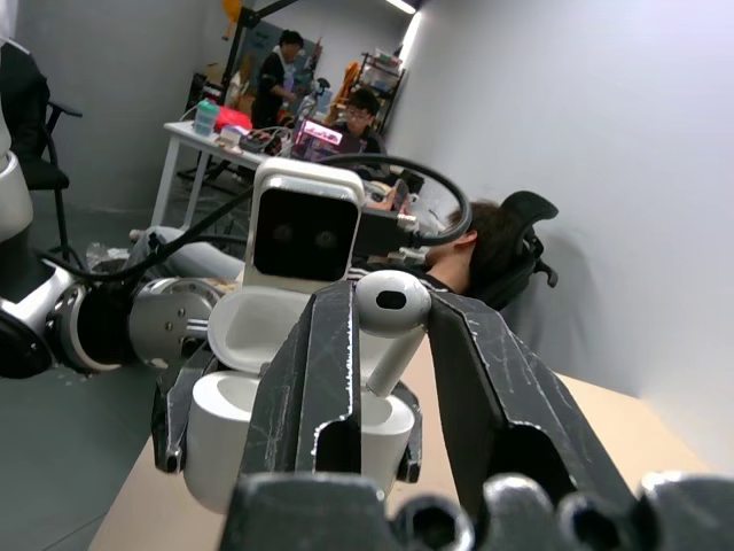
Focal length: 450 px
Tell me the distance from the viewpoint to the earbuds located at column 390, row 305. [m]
0.100 m.

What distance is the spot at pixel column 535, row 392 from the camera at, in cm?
6.4 cm.

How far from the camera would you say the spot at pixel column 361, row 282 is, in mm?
105 mm.

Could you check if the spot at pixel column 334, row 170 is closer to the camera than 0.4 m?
Yes.

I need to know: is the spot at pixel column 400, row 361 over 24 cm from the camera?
No.

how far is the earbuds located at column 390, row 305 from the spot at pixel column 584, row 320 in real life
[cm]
107.5 cm.

